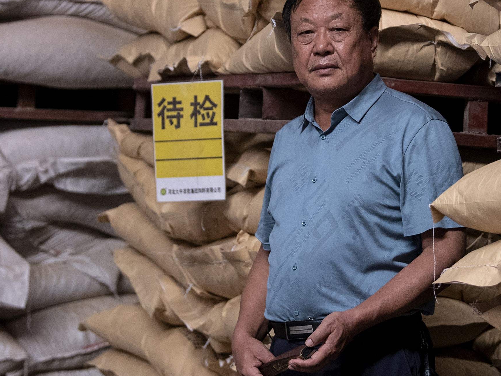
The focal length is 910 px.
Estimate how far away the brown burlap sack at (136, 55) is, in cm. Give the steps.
Edges: (157, 33), (127, 74)
Physical span: about 23.6 cm
Span in the image = sqrt((157 - 127)^2 + (74 - 33)^2) = 51 px
Depth = focal length * physical span / span in the image = 910 * 23.6 / 51 = 421.1 cm
